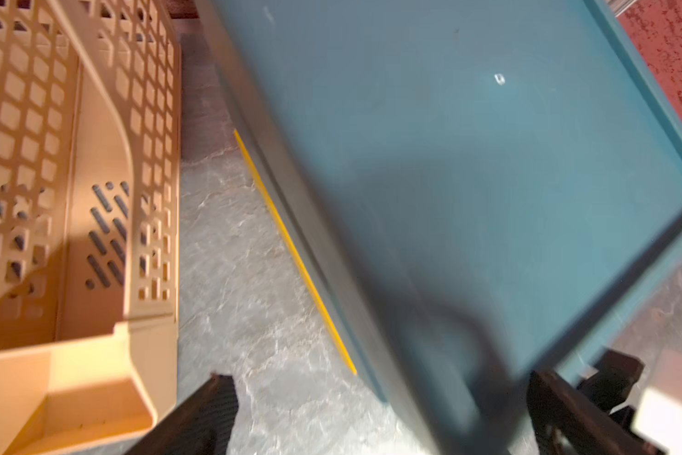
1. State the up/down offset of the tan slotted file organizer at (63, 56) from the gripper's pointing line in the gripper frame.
80 millimeters up
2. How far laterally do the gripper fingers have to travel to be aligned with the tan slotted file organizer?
274 millimeters to the left
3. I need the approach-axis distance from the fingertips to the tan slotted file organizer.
231 millimeters
